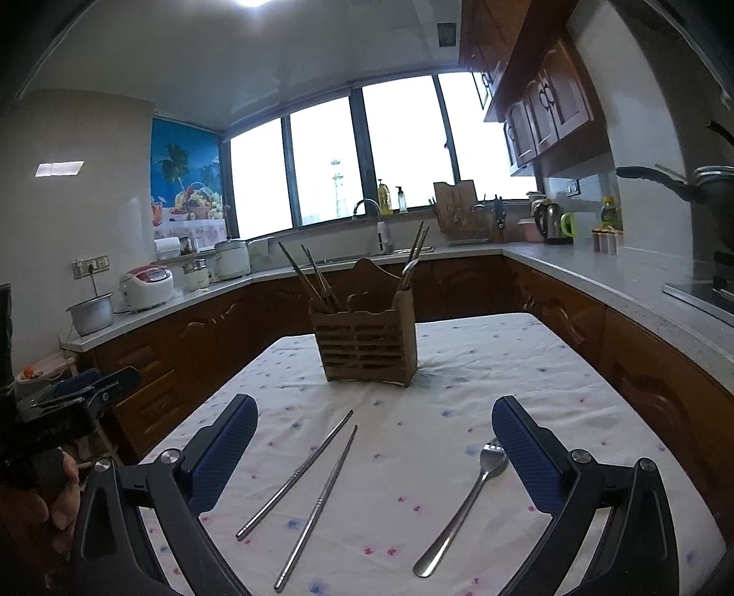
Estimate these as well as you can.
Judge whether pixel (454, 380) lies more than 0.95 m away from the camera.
Nope
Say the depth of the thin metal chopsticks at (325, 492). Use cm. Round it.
Close to 23 cm.
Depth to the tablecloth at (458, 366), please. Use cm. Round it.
Depth: 43 cm.
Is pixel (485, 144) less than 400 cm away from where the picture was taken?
Yep
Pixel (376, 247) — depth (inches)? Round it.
Roughly 76 in from the viewpoint.
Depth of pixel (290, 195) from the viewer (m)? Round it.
Around 2.15 m.
